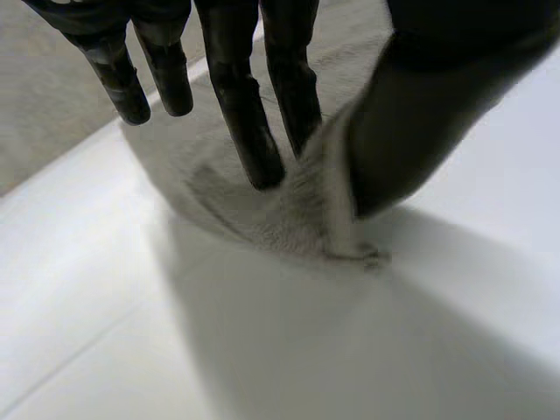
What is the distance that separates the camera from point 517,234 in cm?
16.4

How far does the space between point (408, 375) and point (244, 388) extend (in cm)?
7.5

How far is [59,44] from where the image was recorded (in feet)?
1.74

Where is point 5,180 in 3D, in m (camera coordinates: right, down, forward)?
(-0.447, -0.052, 0.552)

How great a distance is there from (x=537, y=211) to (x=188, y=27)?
0.63 metres

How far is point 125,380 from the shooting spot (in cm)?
19.0

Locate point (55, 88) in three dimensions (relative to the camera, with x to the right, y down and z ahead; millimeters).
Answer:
(-361, -199, 545)

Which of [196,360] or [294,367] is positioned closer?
[294,367]

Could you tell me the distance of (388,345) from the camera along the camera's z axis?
0.497ft

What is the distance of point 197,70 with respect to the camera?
58.4 cm

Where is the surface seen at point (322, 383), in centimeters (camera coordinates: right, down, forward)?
(1.8, 7.6, 15.1)

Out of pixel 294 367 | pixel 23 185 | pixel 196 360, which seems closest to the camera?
pixel 294 367

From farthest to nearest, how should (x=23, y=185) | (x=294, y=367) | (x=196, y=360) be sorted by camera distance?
(x=23, y=185) > (x=196, y=360) > (x=294, y=367)

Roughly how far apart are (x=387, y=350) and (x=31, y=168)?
633mm

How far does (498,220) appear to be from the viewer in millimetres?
172

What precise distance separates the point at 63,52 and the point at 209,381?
582mm

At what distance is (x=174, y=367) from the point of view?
0.606ft

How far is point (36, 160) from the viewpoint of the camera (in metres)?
0.56

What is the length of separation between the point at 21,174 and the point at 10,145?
1.88 inches

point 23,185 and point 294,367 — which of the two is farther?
point 23,185

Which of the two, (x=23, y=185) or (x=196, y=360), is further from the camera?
(x=23, y=185)

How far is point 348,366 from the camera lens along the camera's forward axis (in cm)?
15.2
